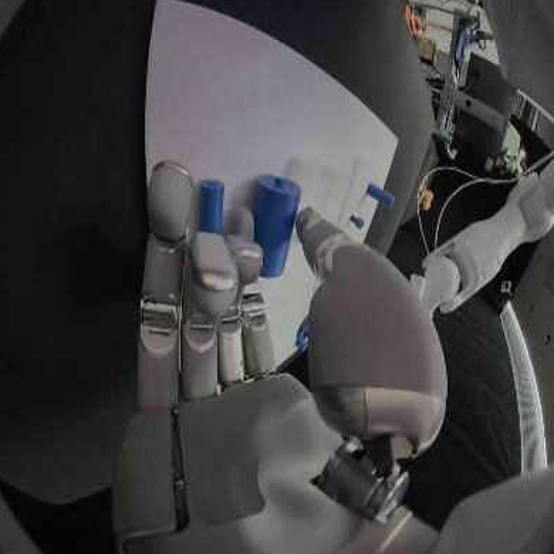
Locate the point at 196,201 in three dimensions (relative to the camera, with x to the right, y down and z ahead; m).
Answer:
(-0.050, -0.038, 0.109)

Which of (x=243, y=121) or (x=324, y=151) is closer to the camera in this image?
(x=243, y=121)

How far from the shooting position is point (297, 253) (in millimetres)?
222

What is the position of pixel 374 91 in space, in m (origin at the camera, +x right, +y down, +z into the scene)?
(0.124, -0.187, 0.178)

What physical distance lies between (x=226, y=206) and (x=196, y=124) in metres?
0.051

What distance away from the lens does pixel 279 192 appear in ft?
0.389

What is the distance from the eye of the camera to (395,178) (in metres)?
0.370

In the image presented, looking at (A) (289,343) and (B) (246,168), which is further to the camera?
(A) (289,343)

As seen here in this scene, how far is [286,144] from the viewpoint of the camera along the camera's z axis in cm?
13.7

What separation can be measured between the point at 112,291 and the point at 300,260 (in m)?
0.196

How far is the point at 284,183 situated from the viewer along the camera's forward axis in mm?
131

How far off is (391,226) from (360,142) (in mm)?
434

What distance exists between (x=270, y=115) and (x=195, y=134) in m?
0.056

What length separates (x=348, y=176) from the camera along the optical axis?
0.217 meters

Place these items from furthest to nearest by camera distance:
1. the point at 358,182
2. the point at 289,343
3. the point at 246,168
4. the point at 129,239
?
the point at 289,343 > the point at 358,182 > the point at 246,168 > the point at 129,239

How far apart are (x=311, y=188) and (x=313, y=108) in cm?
6.4

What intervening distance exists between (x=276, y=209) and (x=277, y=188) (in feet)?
0.038

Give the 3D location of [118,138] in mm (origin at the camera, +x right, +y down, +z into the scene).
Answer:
(-80, -55, 66)

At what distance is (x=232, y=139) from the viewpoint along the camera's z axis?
0.108 metres

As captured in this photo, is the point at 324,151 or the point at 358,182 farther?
the point at 358,182

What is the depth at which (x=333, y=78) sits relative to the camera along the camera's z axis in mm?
132

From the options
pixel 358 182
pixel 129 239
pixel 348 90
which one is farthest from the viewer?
pixel 358 182

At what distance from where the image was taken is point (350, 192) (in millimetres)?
236
